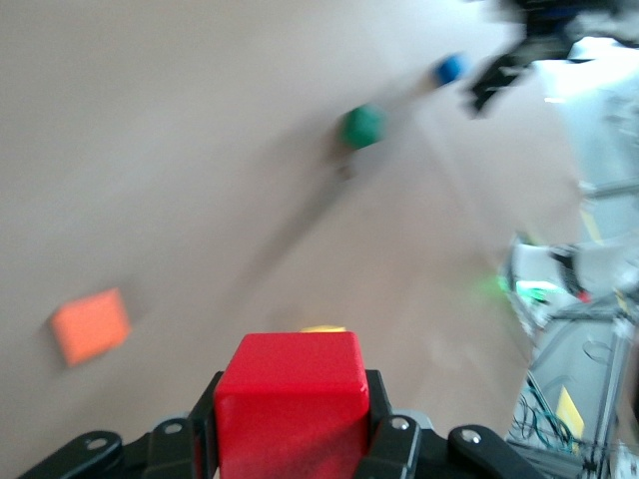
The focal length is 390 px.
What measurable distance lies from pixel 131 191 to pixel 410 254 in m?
0.528

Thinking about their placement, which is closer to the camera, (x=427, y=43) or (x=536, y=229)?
(x=427, y=43)

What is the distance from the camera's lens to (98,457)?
0.100 metres

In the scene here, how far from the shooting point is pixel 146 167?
48.1cm

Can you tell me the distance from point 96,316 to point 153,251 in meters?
0.108

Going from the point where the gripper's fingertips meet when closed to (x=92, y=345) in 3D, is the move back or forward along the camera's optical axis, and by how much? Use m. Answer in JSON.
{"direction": "forward", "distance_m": 0.218}

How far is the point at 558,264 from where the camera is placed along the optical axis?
3.672 feet

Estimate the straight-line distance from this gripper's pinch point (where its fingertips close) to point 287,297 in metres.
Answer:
0.425

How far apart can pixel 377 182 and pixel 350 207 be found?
0.095m

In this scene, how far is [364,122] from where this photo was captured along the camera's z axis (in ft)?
2.200

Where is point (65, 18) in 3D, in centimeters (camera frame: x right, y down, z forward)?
(-29.8, -26.2, 44.5)

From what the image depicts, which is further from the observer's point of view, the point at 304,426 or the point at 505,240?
the point at 505,240

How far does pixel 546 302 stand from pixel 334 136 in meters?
0.876

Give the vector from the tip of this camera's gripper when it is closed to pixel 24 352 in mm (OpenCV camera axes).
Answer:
(-287, 46, 218)

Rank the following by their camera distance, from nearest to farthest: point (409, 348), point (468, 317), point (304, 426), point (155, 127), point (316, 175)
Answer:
point (304, 426) → point (155, 127) → point (316, 175) → point (409, 348) → point (468, 317)

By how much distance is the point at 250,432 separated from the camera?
0.414 feet

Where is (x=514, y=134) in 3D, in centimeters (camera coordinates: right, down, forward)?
(58.8, -33.6, 117.8)

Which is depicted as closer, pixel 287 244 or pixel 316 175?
pixel 287 244

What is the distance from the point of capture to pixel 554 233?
4.189 feet

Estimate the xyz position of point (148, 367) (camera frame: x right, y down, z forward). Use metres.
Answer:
(-0.205, 0.146, 0.452)

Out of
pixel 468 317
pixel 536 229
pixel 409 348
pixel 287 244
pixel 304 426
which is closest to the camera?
pixel 304 426

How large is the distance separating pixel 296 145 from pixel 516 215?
0.779 metres

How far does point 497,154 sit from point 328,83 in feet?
2.030

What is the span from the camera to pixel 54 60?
432mm

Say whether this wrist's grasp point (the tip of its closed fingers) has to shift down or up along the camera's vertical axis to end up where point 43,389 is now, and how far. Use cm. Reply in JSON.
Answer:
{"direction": "down", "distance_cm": 8.6}

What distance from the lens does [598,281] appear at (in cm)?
102.3

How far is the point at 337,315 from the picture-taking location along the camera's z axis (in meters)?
0.645
